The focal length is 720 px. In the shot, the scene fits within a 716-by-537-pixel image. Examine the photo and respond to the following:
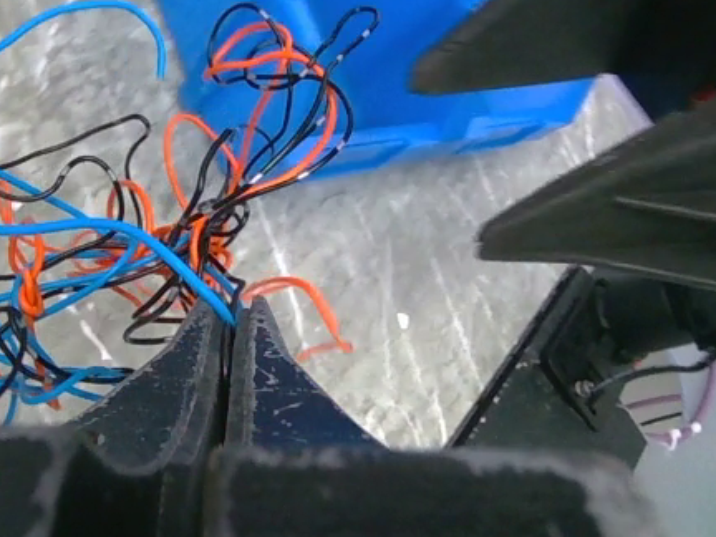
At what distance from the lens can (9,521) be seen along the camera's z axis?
0.03 m

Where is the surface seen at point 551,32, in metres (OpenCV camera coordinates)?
(0.064, -0.080, 0.245)

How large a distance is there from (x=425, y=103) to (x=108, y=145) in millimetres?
200

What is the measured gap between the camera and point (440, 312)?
48.7 centimetres

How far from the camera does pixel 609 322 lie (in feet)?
1.88

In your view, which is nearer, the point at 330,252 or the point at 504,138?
the point at 330,252

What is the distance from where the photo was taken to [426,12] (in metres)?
0.44

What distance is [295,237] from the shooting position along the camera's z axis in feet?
1.40

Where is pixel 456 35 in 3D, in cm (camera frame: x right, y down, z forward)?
(3.2, -7.8, 24.0)

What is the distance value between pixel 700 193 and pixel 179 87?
29.5cm

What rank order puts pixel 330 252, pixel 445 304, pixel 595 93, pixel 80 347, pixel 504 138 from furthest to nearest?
pixel 595 93, pixel 504 138, pixel 445 304, pixel 330 252, pixel 80 347

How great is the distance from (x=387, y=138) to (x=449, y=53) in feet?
0.59

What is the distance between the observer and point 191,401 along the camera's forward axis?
0.288 ft

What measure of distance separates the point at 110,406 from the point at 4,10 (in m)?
0.34

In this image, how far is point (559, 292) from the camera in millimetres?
578

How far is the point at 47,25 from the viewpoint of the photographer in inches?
14.28

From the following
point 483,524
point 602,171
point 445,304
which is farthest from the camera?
point 445,304

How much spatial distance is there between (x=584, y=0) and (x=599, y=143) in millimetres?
489

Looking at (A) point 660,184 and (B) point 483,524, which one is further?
(A) point 660,184

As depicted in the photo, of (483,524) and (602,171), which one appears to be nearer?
(483,524)

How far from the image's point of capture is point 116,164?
36.6cm

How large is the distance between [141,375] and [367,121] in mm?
414

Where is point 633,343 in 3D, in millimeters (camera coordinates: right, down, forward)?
(203, 55, 564)
